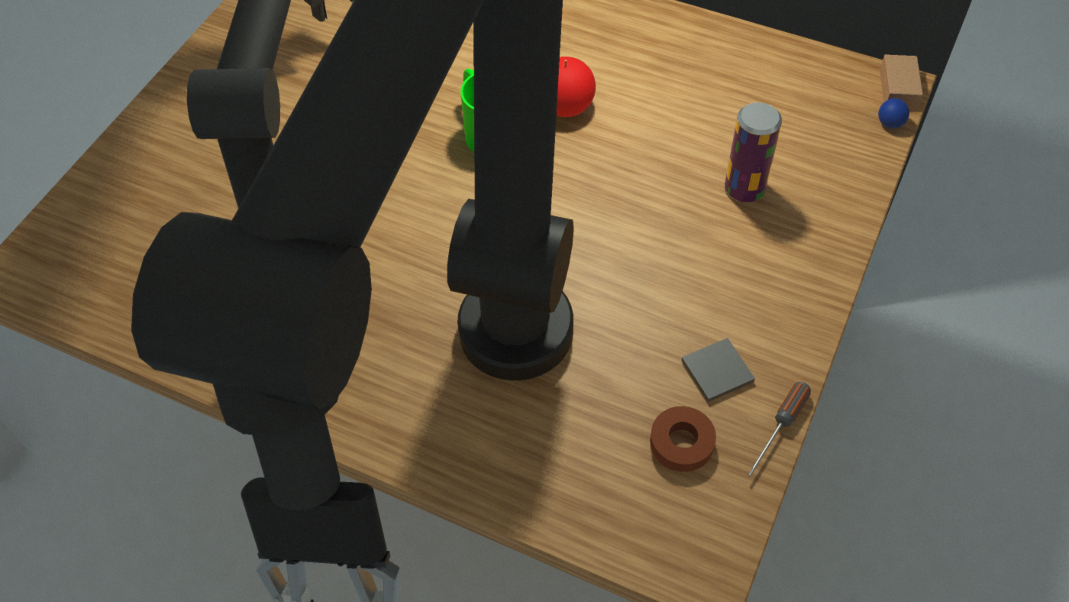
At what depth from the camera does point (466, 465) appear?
3.956 feet

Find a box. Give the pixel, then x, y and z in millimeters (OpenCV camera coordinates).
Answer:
(902, 79), at (498, -299, 1482)

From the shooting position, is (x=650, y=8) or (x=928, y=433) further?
(x=928, y=433)

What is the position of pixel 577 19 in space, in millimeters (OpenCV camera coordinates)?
(63, -412, 1606)

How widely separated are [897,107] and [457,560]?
3.587 ft

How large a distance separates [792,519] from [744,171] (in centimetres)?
89.2

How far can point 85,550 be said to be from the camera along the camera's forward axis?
200.6 cm

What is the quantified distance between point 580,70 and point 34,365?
140.4cm

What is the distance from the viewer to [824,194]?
1412 mm

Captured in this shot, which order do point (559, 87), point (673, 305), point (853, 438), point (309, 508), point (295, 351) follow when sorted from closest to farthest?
1. point (295, 351)
2. point (309, 508)
3. point (673, 305)
4. point (559, 87)
5. point (853, 438)

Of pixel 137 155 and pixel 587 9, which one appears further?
pixel 587 9

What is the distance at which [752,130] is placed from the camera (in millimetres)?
1298

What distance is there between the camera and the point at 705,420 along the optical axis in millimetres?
1210

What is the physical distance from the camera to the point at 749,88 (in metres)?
1.52

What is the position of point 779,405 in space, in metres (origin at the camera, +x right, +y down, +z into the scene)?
(0.278, 0.118, 1.240)

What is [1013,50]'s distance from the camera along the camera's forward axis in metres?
2.69

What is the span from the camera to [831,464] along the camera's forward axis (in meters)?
2.07

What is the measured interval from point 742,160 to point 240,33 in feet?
2.04
